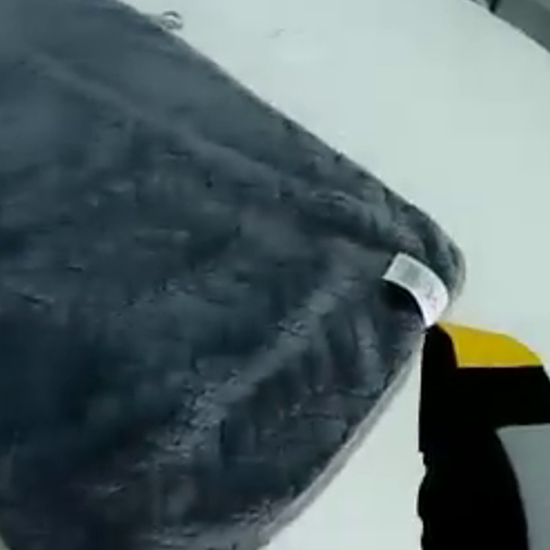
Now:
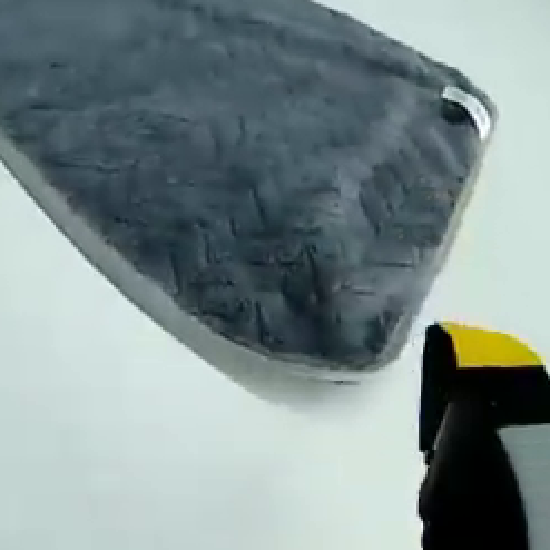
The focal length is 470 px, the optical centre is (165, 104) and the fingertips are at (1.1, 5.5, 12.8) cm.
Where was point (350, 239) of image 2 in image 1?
[182, 483]
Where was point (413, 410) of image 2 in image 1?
out of view
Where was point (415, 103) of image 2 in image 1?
[350, 281]
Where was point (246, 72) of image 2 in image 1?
[147, 227]
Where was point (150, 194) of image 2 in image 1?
out of view
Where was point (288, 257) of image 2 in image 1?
[99, 496]
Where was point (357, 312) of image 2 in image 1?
out of view
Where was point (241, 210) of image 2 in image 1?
[68, 432]
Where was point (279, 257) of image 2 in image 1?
[89, 495]
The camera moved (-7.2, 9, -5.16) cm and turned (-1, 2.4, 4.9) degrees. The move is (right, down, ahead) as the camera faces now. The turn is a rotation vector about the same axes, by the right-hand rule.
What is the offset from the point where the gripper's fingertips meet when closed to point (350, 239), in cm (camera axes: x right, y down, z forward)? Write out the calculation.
Same point in image 1: (182, 483)
Lens distortion: too large to triangulate
Estimated depth ~ 20.2 cm
Right of the camera ~ 8.7 cm
Down from the camera ~ 6.3 cm
From the fingertips = (right, down, depth) - fingertips = (8.7, 6.3, 20.2) - (1.1, 5.5, 12.8) = (7.6, 0.8, 7.4) cm
Between the fingers? no
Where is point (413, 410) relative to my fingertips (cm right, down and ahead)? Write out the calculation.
Same point in image 1: out of view, so can't triangulate
Estimated depth ~ 14.1 cm
Right of the camera ~ 10.0 cm
Down from the camera ~ 12.4 cm
From the fingertips = (right, down, depth) - fingertips = (10.0, 12.4, 14.1) - (1.1, 5.5, 12.8) = (8.9, 6.9, 1.3) cm
Between the fingers? no
